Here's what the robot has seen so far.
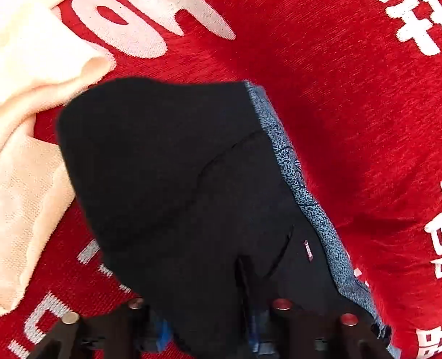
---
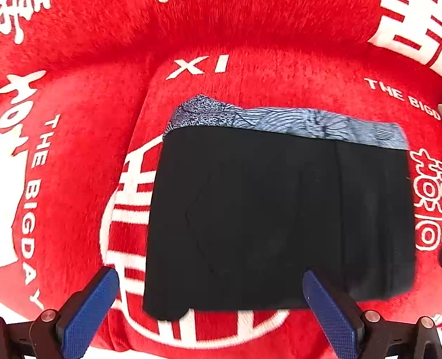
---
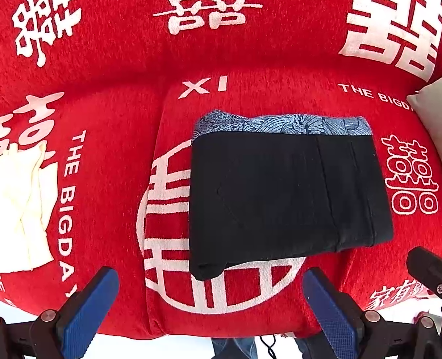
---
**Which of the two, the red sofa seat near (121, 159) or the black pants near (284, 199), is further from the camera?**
the red sofa seat

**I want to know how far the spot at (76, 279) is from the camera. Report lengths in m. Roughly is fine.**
0.29 meters

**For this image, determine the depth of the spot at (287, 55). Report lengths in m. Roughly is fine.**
0.40 meters

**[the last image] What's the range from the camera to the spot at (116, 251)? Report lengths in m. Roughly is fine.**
0.31 meters

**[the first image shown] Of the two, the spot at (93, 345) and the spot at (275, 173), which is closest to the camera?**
the spot at (93, 345)

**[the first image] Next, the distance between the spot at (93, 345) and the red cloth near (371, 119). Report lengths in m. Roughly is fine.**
0.25 meters

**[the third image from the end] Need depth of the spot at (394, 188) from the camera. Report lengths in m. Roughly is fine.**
0.19 meters

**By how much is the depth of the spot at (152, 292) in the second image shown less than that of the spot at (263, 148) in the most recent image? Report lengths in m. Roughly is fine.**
0.11 meters

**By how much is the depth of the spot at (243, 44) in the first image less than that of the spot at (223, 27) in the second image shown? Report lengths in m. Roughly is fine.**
0.10 meters

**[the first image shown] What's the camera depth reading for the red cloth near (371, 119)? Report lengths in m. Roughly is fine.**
0.17 meters

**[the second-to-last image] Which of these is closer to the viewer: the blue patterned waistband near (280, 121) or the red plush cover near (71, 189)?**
the blue patterned waistband

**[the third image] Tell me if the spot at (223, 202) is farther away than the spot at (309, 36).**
no

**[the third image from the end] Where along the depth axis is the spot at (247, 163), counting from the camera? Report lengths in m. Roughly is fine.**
0.16 meters

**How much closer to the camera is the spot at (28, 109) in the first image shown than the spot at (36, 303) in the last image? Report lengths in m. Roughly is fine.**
0.19 meters

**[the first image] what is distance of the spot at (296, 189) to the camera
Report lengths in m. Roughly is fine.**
0.19 meters

